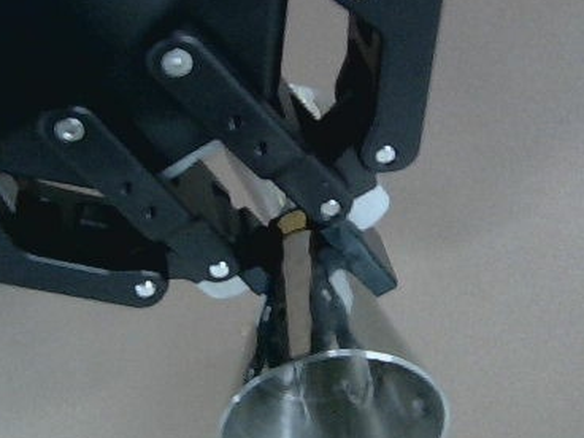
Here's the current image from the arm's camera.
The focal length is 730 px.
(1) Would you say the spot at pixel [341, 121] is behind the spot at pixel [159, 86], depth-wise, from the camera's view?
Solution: Yes.
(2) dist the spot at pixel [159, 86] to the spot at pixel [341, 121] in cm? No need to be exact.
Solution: 4 cm.
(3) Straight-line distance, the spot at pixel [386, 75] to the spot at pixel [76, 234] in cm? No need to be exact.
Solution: 7 cm.
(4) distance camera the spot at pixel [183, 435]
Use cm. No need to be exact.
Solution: 33 cm.
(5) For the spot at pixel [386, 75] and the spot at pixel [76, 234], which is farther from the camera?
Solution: The spot at pixel [76, 234].
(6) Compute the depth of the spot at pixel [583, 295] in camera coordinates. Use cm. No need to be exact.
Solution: 32 cm.
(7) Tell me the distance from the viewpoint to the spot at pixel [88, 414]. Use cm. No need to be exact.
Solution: 33 cm.
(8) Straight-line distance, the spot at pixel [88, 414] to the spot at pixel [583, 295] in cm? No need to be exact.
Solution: 22 cm.
